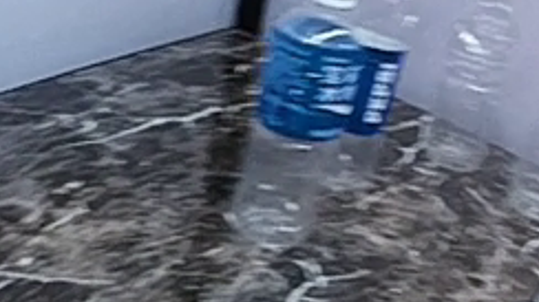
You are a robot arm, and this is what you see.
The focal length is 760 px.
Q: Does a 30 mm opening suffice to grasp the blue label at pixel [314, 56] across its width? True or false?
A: false
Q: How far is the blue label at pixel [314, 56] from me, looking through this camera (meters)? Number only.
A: 0.468
